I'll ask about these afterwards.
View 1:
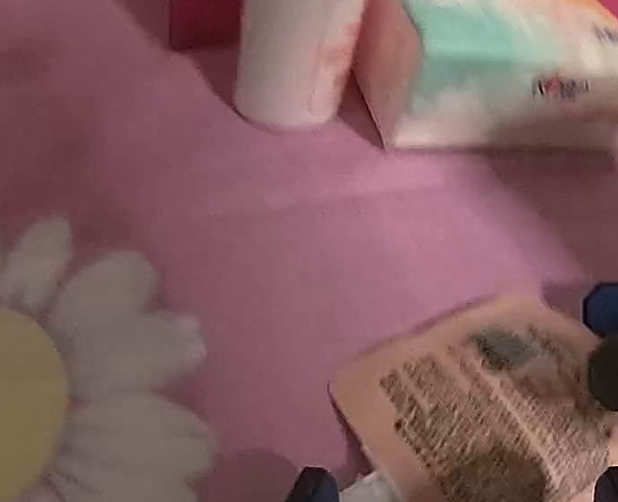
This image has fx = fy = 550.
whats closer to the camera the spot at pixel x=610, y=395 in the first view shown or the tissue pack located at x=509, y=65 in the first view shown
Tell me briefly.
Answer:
Going with the spot at pixel x=610, y=395 in the first view shown.
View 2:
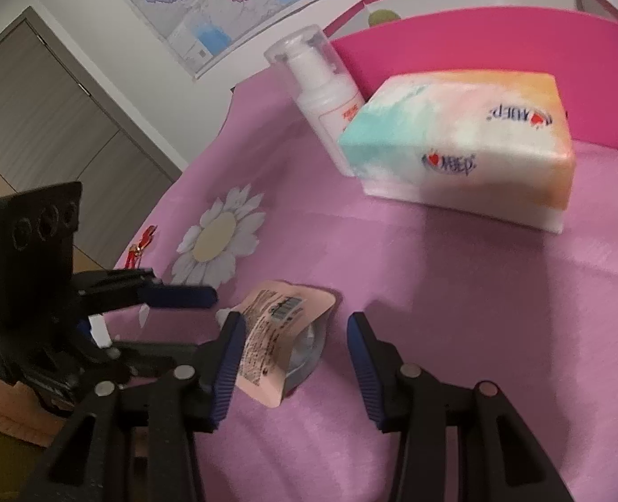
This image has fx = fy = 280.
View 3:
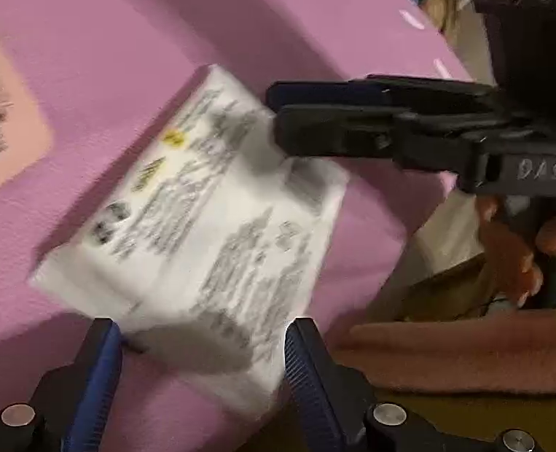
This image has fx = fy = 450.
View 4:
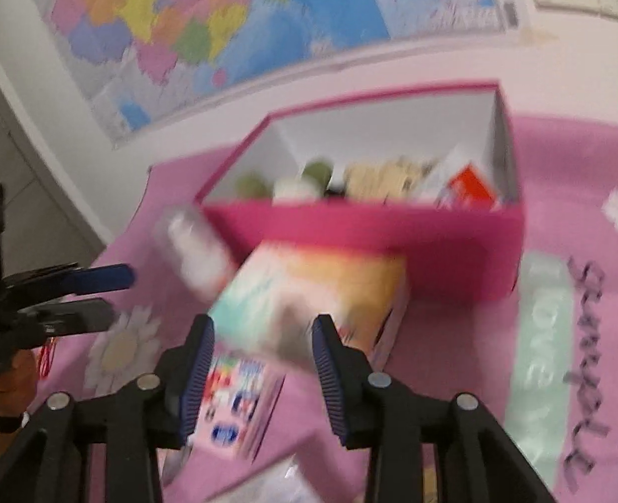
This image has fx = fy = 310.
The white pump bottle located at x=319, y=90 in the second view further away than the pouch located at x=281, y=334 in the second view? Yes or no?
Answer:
Yes
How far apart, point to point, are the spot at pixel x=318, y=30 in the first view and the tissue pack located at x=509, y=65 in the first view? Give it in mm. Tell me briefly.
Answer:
Around 69 mm, point to point.
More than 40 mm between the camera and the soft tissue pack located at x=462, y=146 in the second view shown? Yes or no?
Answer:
Yes
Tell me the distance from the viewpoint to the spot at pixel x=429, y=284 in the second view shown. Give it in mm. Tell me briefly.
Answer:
I'd say 124 mm.
